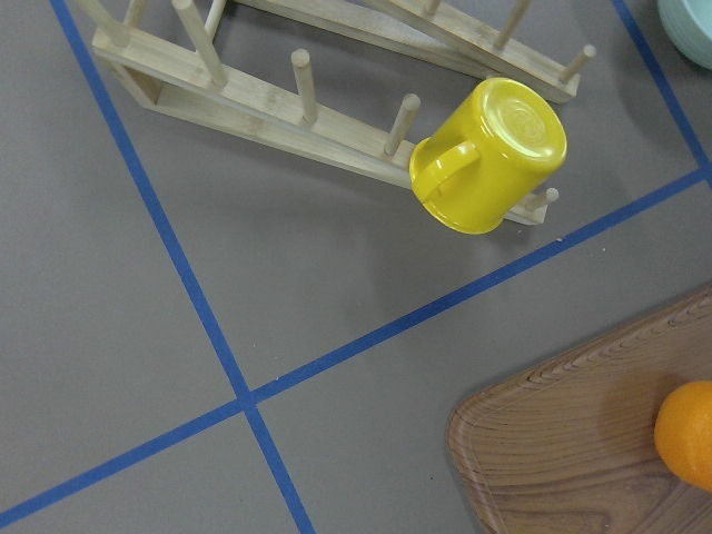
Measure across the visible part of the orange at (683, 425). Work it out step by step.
Real span ≈ 6.2 cm
Edge pixels: (683, 385), (683, 480)
Span in the image = 480 - 385 = 95 px
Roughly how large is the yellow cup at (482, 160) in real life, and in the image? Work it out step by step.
Real span ≈ 9.4 cm
Edge pixels: (430, 212), (545, 100)
Span in the image = sqrt((545 - 430)^2 + (212 - 100)^2) = 161 px
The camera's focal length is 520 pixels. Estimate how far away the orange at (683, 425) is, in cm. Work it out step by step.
Distance from the camera = focal length * real span / span in the image = 520 * 6.2 / 95 = 33.9 cm
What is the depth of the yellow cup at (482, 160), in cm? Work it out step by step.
Distance from the camera = focal length * real span / span in the image = 520 * 9.4 / 161 = 30.4 cm
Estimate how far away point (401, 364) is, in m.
0.380
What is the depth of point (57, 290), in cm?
36.9
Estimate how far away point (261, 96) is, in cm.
31.6
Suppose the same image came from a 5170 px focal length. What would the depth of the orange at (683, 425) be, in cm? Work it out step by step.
Distance from the camera = focal length * real span / span in the image = 5170 * 6.2 / 95 = 337.4 cm
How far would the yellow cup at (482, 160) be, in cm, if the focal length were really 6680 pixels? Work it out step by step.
Distance from the camera = focal length * real span / span in the image = 6680 * 9.4 / 161 = 390.0 cm
